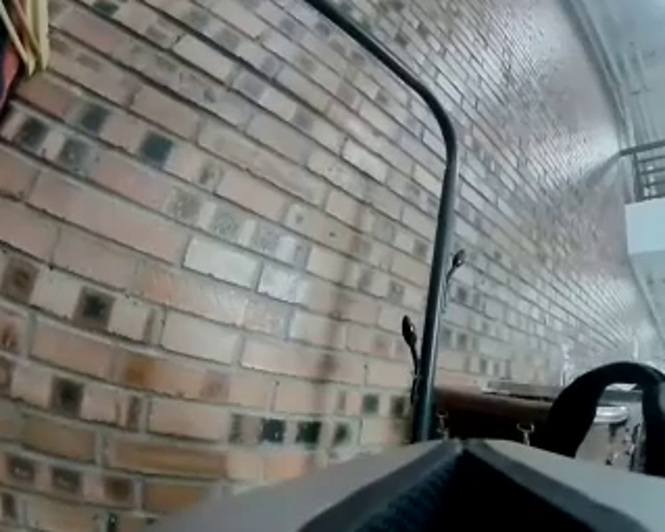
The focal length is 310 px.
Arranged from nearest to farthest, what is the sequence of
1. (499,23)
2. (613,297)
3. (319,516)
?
(319,516)
(499,23)
(613,297)

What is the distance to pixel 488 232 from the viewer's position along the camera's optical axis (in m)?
0.918

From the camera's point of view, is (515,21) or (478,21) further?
(515,21)

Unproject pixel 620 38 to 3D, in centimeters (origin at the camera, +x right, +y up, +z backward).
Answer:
(361.8, 345.8, -266.4)

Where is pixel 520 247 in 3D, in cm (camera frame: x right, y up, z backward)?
(67.8, 7.9, -102.2)

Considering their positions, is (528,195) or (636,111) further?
(636,111)

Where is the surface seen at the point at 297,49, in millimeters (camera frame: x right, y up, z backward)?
(-104, 451, -638)

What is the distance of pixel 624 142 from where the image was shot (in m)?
3.085

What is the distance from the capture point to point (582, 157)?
1.644 metres

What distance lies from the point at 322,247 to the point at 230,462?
1.323 feet

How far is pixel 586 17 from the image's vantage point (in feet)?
8.590

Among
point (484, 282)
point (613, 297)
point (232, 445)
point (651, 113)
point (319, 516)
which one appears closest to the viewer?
point (319, 516)

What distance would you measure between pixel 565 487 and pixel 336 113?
2.400 feet

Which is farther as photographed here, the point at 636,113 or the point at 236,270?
the point at 636,113

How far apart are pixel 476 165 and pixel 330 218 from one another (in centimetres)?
57.9

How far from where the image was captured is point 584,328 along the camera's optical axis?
1.349 meters

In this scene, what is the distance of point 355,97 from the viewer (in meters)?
0.705

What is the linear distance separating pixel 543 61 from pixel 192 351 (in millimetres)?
2196

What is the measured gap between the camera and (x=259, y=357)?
0.546 metres

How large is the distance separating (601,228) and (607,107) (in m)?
2.345

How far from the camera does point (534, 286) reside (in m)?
1.055

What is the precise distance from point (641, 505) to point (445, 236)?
0.458m

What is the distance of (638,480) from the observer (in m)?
0.043
